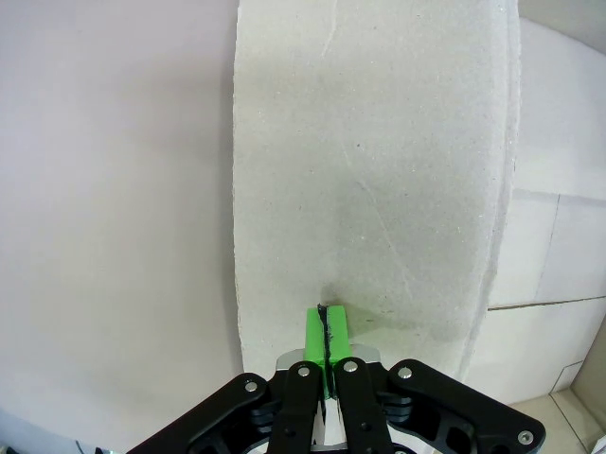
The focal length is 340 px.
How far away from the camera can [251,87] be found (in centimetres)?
14.1

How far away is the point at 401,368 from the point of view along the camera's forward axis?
4.00 inches

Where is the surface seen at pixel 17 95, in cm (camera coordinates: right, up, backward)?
(-20.6, 9.9, -17.3)

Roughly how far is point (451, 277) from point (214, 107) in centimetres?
15.7

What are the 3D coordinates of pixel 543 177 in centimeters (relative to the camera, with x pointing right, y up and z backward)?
(17.6, 3.9, -20.2)

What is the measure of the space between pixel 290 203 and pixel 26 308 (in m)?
0.26

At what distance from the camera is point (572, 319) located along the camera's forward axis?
0.24 m

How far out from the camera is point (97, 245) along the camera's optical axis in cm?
21.0

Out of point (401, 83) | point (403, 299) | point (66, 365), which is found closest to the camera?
point (401, 83)

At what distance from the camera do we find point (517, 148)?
19.5 cm

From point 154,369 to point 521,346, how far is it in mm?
314

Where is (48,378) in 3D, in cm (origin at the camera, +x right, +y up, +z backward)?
(-24.9, -14.7, -25.0)

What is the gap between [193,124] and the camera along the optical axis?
0.19m

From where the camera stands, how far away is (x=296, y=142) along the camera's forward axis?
0.475 ft

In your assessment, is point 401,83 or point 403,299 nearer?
point 401,83

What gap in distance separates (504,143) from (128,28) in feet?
0.71

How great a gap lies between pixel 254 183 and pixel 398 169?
0.209ft

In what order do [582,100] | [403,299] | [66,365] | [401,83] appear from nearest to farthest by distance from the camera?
[401,83] → [403,299] → [582,100] → [66,365]

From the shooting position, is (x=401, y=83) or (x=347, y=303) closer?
(x=401, y=83)

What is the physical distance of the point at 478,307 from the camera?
0.15 metres

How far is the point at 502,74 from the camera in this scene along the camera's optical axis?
0.12m

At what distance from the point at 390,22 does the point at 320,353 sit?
136 mm
